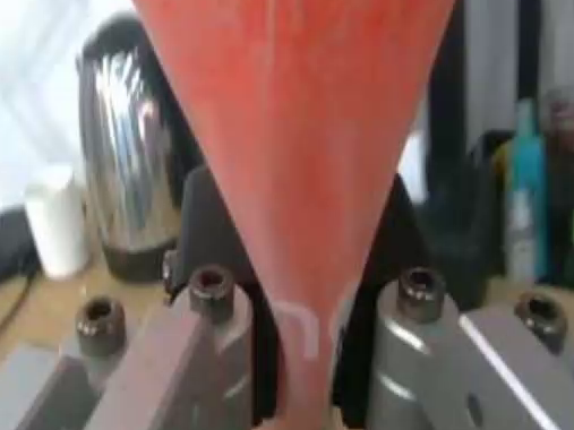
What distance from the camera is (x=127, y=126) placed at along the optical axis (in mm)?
547

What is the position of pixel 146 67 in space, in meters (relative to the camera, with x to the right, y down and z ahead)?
(-0.144, -0.114, 0.546)

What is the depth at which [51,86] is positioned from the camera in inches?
32.65

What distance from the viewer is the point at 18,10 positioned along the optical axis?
794 millimetres

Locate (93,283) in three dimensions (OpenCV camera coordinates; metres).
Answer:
(-0.220, 0.058, 0.610)

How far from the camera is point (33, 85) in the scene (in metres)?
0.851

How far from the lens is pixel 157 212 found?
0.578 metres

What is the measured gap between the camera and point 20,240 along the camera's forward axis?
0.660m

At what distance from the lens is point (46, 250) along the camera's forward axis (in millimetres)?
632

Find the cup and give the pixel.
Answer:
(293, 52)

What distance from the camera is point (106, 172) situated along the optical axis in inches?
22.18
